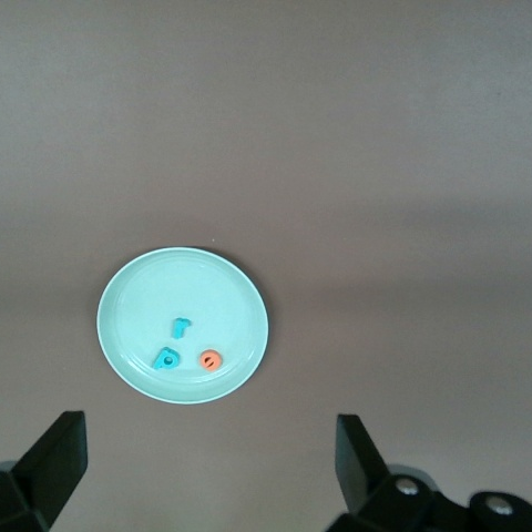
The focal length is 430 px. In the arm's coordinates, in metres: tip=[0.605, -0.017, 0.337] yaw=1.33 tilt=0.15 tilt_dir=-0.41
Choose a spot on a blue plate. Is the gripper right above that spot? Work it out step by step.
Blue plate: pixel (182, 316)
Going straight down, the gripper lands at: (238, 241)
Offset right in the picture ≈ -0.067 m
Offset up in the picture ≈ -0.088 m
Picture right, in the arm's axes = (cos(yaw), sin(yaw)) = (cos(1.33), sin(1.33)) = (0.238, 0.971)
Picture up, in the arm's axes = (-sin(yaw), cos(yaw)) = (-0.971, 0.238)
Move = offset right * picture right + offset up * picture up = -0.067 * (0.238, 0.971) + (-0.088) * (-0.971, 0.238) = (0.070, -0.086) m
New position = tip + move = (0.605, -0.017) + (0.070, -0.086) = (0.675, -0.103) m
Length of the move = sqrt(0.070^2 + (-0.086)^2) = 0.111 m
Lined up (within 0.02 m)? 0.111 >= 0.02, so no
